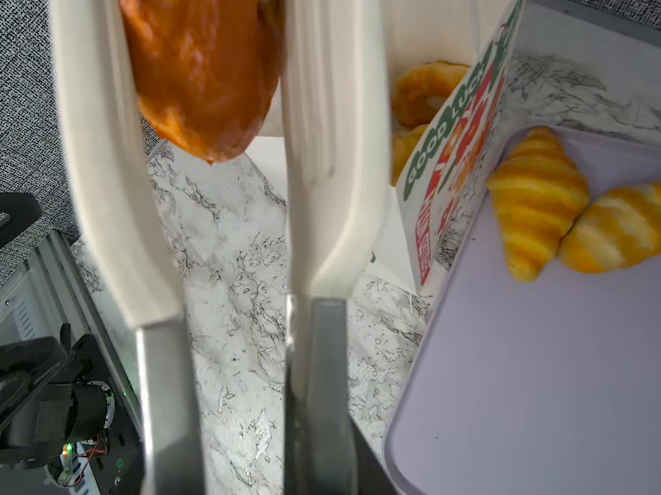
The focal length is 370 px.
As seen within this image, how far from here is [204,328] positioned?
0.484m

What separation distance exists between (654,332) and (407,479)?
0.805 ft

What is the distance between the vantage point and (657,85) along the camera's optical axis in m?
0.443

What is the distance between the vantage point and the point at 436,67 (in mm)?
386

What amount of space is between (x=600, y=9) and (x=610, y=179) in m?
0.222

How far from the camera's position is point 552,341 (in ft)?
1.316

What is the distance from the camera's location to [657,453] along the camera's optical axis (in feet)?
1.210

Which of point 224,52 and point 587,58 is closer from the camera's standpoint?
point 224,52

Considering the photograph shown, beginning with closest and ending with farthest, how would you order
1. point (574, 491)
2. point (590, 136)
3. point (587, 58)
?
point (574, 491) → point (590, 136) → point (587, 58)

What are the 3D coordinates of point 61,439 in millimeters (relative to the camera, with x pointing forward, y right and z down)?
(393, -304, 204)

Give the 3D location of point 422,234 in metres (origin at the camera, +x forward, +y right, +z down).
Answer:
(0.306, 0.067, -0.011)

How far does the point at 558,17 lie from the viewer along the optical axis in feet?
1.591

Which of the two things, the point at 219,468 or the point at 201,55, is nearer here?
the point at 201,55

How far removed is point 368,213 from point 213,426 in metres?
0.460

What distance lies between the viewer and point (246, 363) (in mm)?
460

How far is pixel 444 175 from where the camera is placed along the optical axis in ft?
0.889

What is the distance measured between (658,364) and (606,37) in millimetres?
326

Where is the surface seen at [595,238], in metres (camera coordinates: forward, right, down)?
(0.387, 0.230, -0.012)

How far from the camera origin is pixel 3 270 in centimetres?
57.3

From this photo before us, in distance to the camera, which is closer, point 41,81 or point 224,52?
point 224,52

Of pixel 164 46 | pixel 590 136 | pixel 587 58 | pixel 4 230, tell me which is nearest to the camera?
pixel 164 46

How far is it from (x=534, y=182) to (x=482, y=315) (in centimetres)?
13.1
